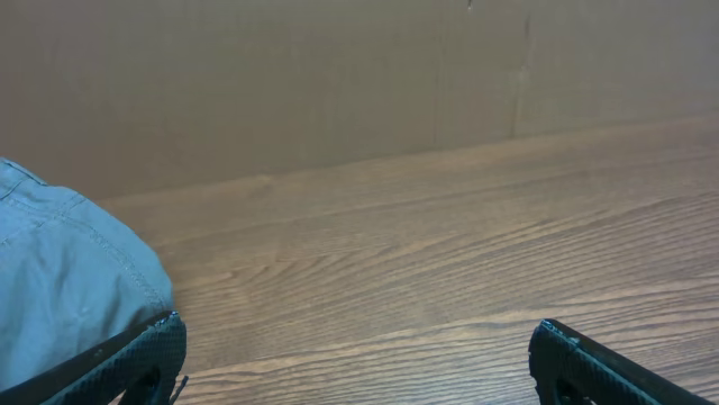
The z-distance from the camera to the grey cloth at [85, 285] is 28.2cm.
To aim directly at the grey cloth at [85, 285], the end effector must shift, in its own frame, down.
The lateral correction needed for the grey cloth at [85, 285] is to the left.
